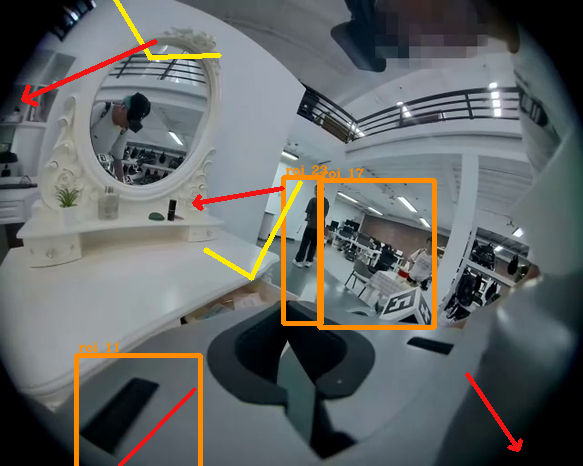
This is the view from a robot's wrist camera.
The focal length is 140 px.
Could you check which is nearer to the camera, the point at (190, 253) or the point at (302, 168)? the point at (190, 253)
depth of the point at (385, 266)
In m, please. 3.13 metres
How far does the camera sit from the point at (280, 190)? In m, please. 3.68 metres
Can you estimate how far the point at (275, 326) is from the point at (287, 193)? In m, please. 3.87 metres
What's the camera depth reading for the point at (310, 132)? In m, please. 2.35 metres
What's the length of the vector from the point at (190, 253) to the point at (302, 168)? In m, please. 3.89 metres
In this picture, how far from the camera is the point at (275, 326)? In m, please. 0.09 metres
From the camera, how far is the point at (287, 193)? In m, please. 3.77 metres
